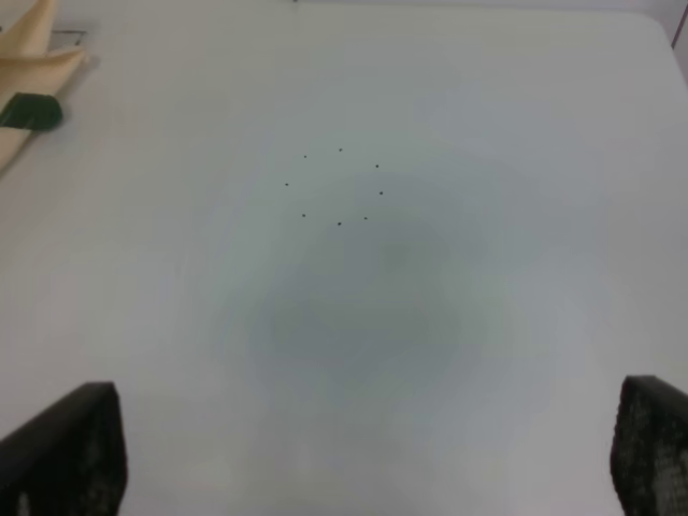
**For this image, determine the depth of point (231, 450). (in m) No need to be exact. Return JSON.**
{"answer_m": 0.37}

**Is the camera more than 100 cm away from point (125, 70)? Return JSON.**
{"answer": false}

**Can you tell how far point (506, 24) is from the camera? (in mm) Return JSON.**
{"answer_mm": 682}

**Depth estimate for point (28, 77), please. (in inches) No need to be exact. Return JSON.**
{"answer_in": 23}

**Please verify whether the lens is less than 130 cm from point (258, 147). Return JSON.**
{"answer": true}

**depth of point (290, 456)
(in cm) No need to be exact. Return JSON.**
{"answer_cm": 36}

